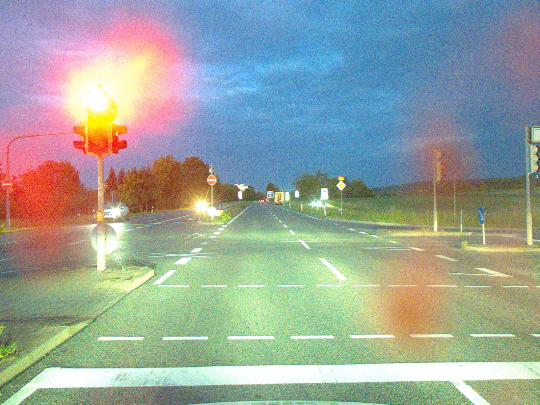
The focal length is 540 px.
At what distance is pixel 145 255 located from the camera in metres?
15.2

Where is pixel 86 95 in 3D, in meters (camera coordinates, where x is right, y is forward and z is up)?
(-3.37, 10.00, 1.89)

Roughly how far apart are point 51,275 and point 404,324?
6.74 meters

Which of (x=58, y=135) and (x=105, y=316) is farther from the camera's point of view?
(x=58, y=135)

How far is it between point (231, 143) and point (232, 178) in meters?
2.13

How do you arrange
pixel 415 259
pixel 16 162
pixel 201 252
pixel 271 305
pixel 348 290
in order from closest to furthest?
pixel 271 305
pixel 348 290
pixel 415 259
pixel 201 252
pixel 16 162

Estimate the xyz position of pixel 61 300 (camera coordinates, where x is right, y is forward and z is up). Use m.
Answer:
(-3.17, 8.27, -1.42)

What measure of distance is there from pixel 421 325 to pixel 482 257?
9708 millimetres

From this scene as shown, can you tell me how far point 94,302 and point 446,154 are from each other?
21.3 m

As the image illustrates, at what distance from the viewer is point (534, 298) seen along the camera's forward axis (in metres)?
8.88

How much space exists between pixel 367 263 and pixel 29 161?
28.1 meters

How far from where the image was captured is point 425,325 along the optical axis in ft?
21.9

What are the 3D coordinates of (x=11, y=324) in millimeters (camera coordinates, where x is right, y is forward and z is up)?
(-2996, 6292, -1351)

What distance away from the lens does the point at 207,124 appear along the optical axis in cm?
3460

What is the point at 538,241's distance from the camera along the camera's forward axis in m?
21.0

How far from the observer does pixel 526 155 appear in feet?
58.9

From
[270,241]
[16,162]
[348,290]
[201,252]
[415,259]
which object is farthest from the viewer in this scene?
[16,162]

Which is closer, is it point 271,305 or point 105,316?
point 105,316

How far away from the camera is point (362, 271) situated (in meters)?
11.9

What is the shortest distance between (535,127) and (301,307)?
530 inches

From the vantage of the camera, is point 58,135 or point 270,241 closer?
point 270,241

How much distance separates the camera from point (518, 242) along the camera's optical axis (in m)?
20.6

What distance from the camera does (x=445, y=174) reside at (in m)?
25.9
